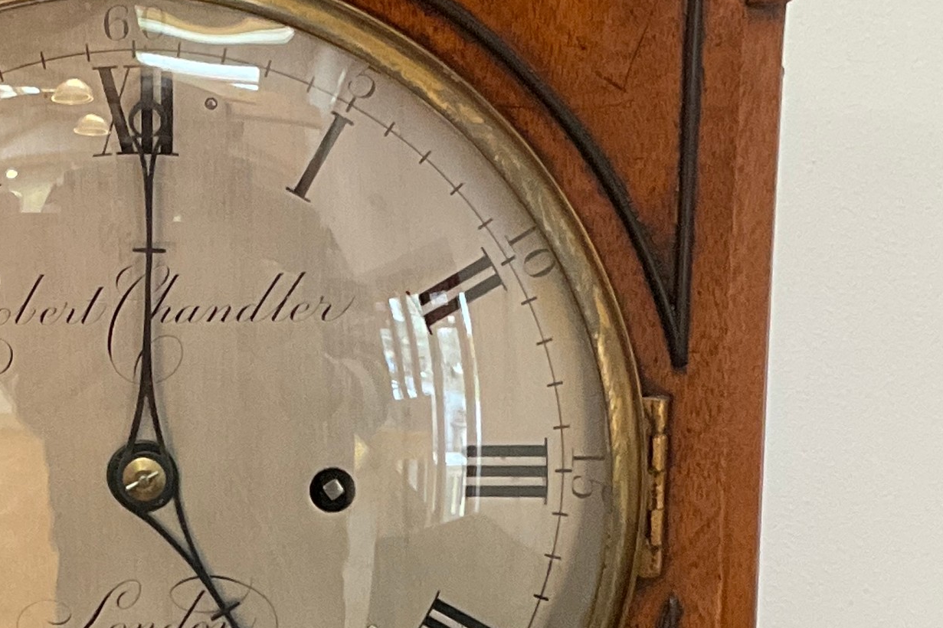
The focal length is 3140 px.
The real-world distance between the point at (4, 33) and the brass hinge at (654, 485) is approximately 247 mm.
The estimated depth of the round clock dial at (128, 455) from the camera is 996 mm.
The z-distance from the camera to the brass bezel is 966 mm.
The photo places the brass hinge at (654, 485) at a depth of 980 mm.
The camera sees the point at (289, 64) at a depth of 973 mm.
